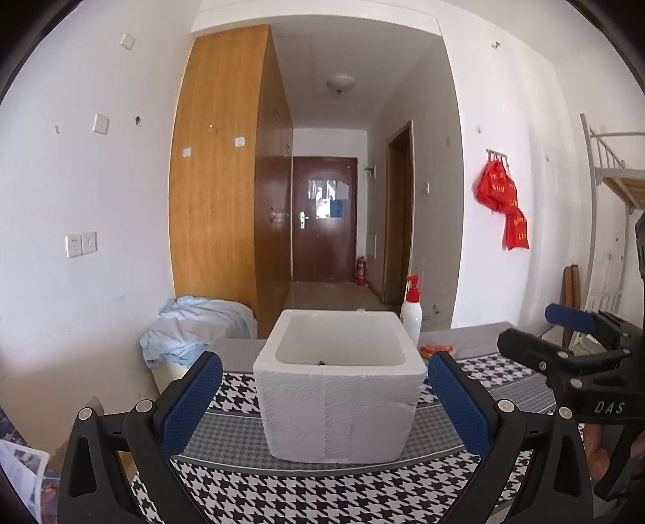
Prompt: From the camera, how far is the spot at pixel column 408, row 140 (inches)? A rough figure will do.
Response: 87

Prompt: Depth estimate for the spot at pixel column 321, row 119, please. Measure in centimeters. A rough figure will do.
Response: 319

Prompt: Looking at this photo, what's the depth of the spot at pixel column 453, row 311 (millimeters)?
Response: 1492

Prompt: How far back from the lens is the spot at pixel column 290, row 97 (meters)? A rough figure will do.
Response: 2.40

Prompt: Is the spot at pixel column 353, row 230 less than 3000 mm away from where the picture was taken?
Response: no

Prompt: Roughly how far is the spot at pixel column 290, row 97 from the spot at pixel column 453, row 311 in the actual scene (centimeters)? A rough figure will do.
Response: 289

